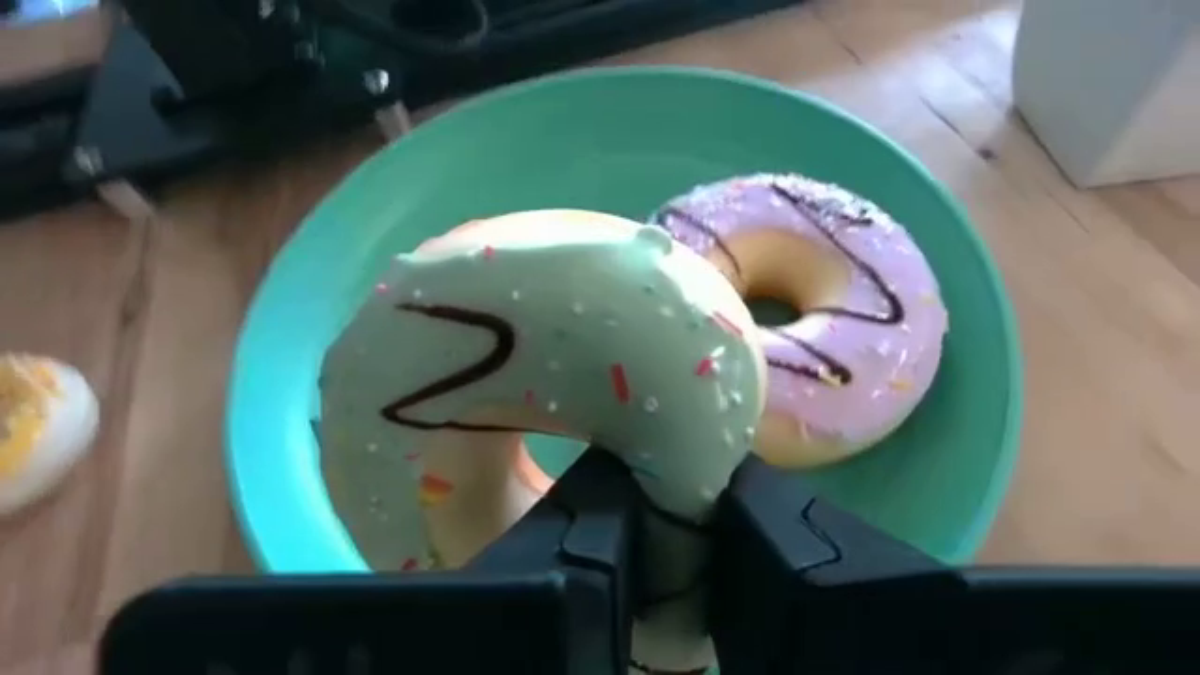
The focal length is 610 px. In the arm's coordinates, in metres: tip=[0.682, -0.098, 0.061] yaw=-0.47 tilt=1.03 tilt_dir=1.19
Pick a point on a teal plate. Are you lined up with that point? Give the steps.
Teal plate: at (900, 488)
Spot straight below the gripper: (668, 442)
Gap right in the image ≈ 0.048 m
Gap up in the image ≈ 0.003 m
Image right, in the arm's axes = (cos(yaw), sin(yaw)) = (cos(-0.47), sin(-0.47)) = (0.892, -0.453)
Image up, in the arm's axes = (-sin(yaw), cos(yaw)) = (0.453, 0.892)
Move = gap right × image right + gap up × image up = 0.048 × (0.892, -0.453) + 0.003 × (0.453, 0.892) = (0.044, -0.019) m
Target = tip + move = (0.682, -0.098) + (0.044, -0.019) = (0.726, -0.117) m
Length of the move = √(0.044² + (-0.019)²) = 0.048 m
Lined up (within 0.02 m)? 0.048 ≥ 0.02, so no
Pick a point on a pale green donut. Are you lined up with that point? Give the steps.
Pale green donut: at (544, 368)
Spot straight below the gripper: (668, 442)
Gap right in the image ≈ -0.015 m
Gap up in the image ≈ -0.006 m (as if seen from straight overhead; perspective puts the point's pixel above the landing spot)
Image right, in the arm's axes = (cos(yaw), sin(yaw)) = (cos(-0.47), sin(-0.47)) = (0.892, -0.453)
Image up, in the arm's axes = (-sin(yaw), cos(yaw)) = (0.453, 0.892)
Move = gap right × image right + gap up × image up = -0.015 × (0.892, -0.453) + (-0.006) × (0.453, 0.892) = (-0.016, 0.001) m
Target = tip + move = (0.682, -0.098) + (-0.016, 0.001) = (0.666, -0.097) m
Length of the move = √((-0.016)² + 0.001²) = 0.016 m
Lined up (within 0.02 m)? 0.016 < 0.02, so yes
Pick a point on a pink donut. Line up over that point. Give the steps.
Pink donut: at (827, 357)
Spot straight below the gripper: (668, 442)
Gap right in the image ≈ 0.036 m
Gap up in the image ≈ 0.027 m
Image right, in the arm's axes = (cos(yaw), sin(yaw)) = (cos(-0.47), sin(-0.47)) = (0.892, -0.453)
Image up, in the arm's axes = (-sin(yaw), cos(yaw)) = (0.453, 0.892)
Move = gap right × image right + gap up × image up = 0.036 × (0.892, -0.453) + 0.027 × (0.453, 0.892) = (0.044, 0.008) m
Target = tip + move = (0.682, -0.098) + (0.044, 0.008) = (0.726, -0.090) m
Length of the move = √(0.044² + 0.008²) = 0.045 m
Lined up before the move (within 0.02 m)? 0.045 ≥ 0.02, so no
